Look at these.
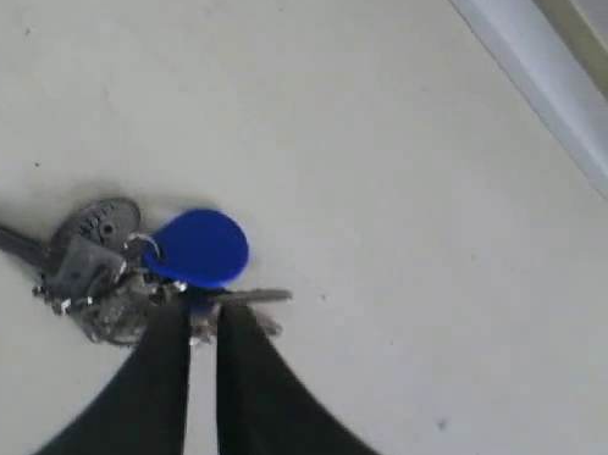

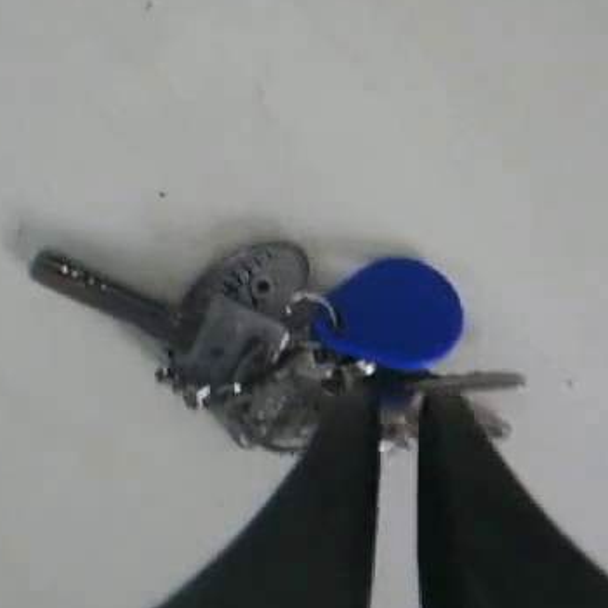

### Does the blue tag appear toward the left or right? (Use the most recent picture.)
right

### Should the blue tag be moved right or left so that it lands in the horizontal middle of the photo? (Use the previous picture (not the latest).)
right

